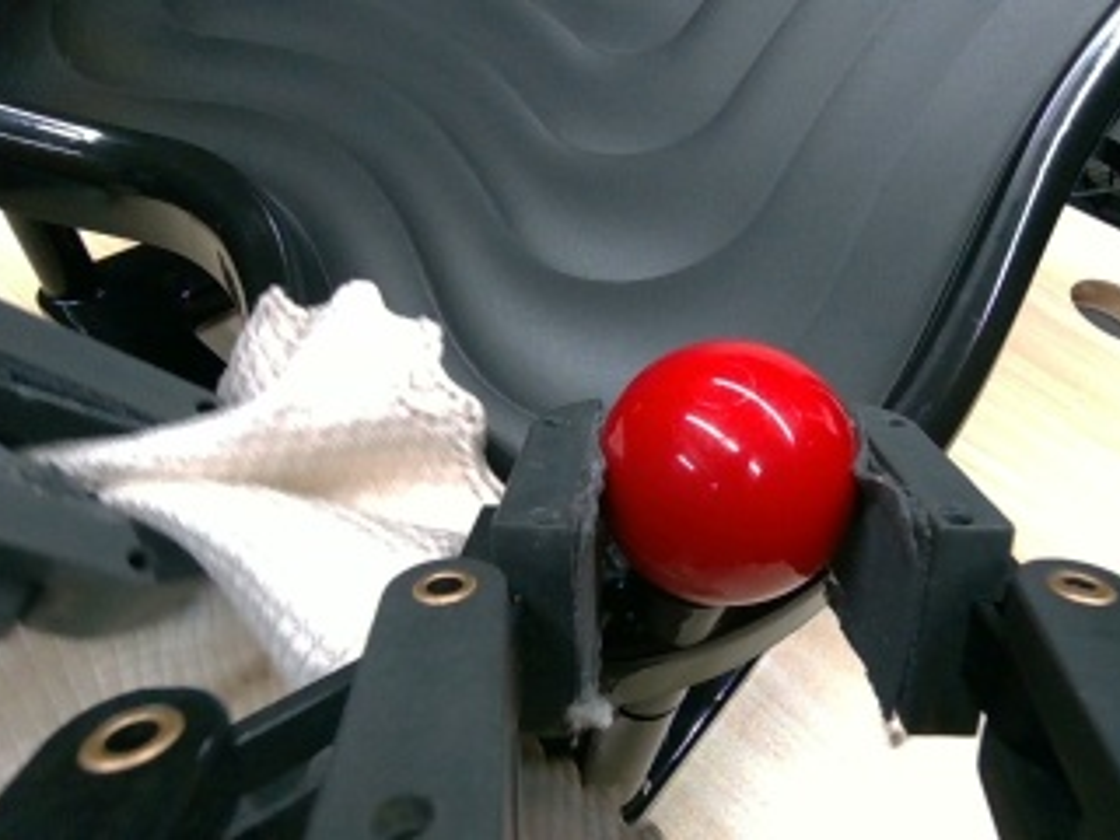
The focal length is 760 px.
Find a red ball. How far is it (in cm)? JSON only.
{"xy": [729, 435], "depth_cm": 8.4}
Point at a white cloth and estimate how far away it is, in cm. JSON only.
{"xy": [320, 488], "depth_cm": 9.9}
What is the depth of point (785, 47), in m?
0.15
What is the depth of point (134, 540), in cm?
9.2
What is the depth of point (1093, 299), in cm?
40.4
